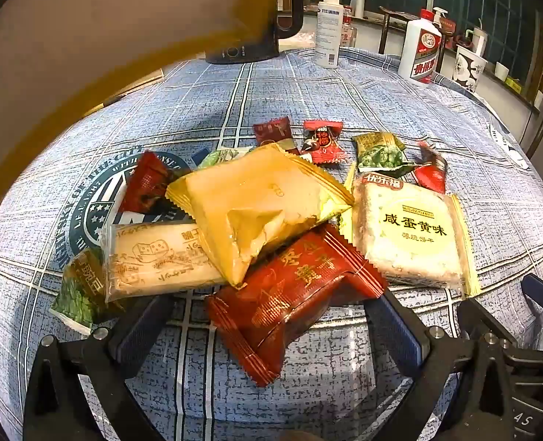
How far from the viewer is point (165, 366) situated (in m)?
0.087

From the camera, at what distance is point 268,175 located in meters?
0.103

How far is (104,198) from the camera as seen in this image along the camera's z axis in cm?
15.2

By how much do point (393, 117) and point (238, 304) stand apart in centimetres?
27.1

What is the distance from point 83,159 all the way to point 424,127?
416 millimetres

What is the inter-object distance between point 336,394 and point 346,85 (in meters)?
0.356

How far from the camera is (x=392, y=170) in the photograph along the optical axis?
0.142 meters

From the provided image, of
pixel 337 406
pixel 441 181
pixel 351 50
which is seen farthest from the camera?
pixel 351 50

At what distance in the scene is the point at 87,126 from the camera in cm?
24.3

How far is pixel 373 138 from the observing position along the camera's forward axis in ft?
0.522

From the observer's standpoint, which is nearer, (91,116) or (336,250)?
(336,250)

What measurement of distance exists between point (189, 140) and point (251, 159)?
0.382ft

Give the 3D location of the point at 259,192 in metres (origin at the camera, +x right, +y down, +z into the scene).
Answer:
(-0.005, -0.012, 0.096)

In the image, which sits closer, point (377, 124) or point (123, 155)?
point (123, 155)

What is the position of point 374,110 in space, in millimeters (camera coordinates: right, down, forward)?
(127, -134, 235)

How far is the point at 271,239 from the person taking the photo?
92 millimetres

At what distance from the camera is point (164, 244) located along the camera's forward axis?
0.103 m

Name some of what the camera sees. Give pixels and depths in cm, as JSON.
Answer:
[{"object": "yellow packet", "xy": [258, 205], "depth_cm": 9.2}, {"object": "pale wafer packet", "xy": [158, 264], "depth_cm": 9.7}, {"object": "large red packet", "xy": [291, 301], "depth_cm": 8.1}]
